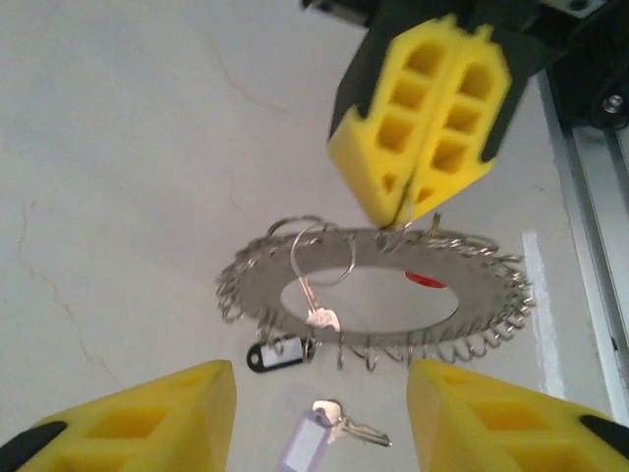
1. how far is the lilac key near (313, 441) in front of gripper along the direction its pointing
0.097 metres
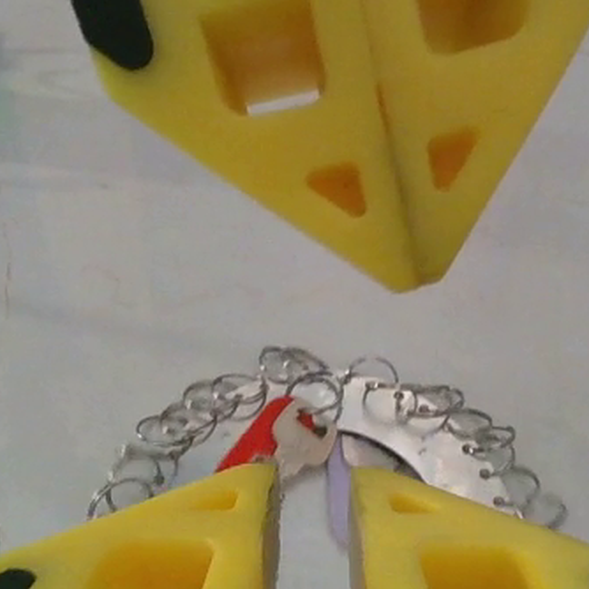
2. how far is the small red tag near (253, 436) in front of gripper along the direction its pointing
0.141 metres
